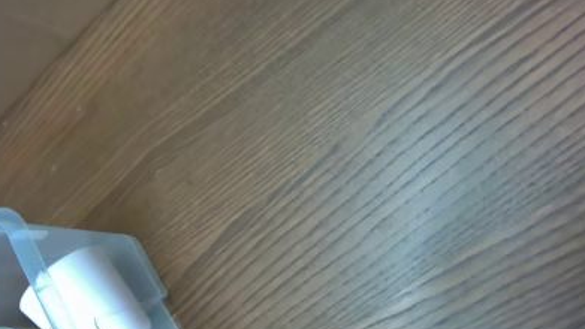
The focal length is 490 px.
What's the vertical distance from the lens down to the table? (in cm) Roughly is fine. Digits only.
36
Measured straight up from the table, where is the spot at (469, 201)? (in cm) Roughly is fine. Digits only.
0
